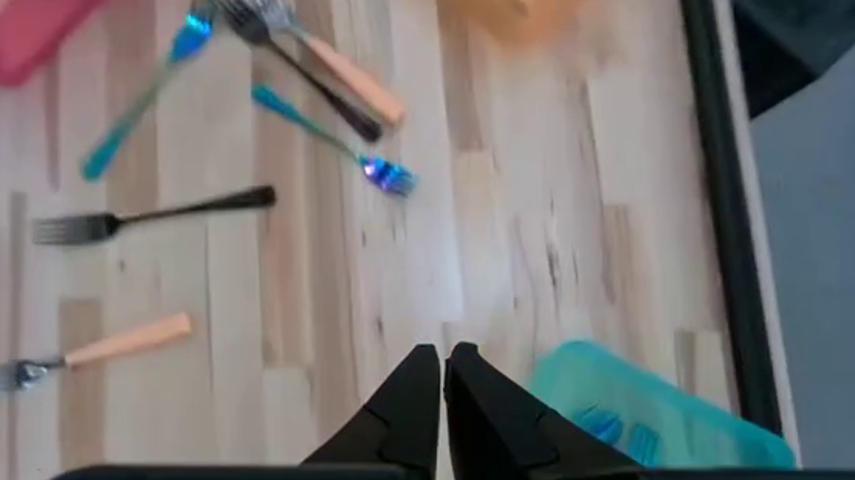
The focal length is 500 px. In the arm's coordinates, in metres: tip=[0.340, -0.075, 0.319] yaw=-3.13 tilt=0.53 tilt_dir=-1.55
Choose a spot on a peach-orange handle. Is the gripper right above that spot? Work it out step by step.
Peach-orange handle: at (172, 327)
Where the gripper would land: (405, 368)
Gap right in the picture ≈ -0.198 m
Gap up in the picture ≈ 0.032 m
Picture right, in the arm's axes = (cos(yaw), sin(yaw)) = (cos(-3.13), sin(-3.13)) = (-1.000, -0.012)
Picture up, in the arm's axes = (-sin(yaw), cos(yaw)) = (0.012, -1.000)
Move = gap right * picture right + gap up * picture up = -0.198 * (-1.000, -0.012) + 0.032 * (0.012, -1.000) = (0.198, -0.030) m
Target = tip + move = (0.340, -0.075) + (0.198, -0.030) = (0.538, -0.105) m
Length of the move = sqrt(0.198^2 + (-0.030)^2) = 0.200 m
Lined up (within 0.02 m)? 0.200 >= 0.02, so no
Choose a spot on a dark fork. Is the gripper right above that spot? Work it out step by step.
Dark fork: at (85, 229)
Where the gripper would land: (405, 368)
Gap right in the picture ≈ -0.283 m
Gap up in the picture ≈ 0.118 m
Picture right, in the arm's axes = (cos(yaw), sin(yaw)) = (cos(-3.13), sin(-3.13)) = (-1.000, -0.012)
Picture up, in the arm's axes = (-sin(yaw), cos(yaw)) = (0.012, -1.000)
Move = gap right * picture right + gap up * picture up = -0.283 * (-1.000, -0.012) + 0.118 * (0.012, -1.000) = (0.284, -0.115) m
Target = tip + move = (0.340, -0.075) + (0.284, -0.115) = (0.624, -0.190) m
Length of the move = sqrt(0.284^2 + (-0.115)^2) = 0.306 m
Lined up (within 0.02 m)? 0.306 >= 0.02, so no
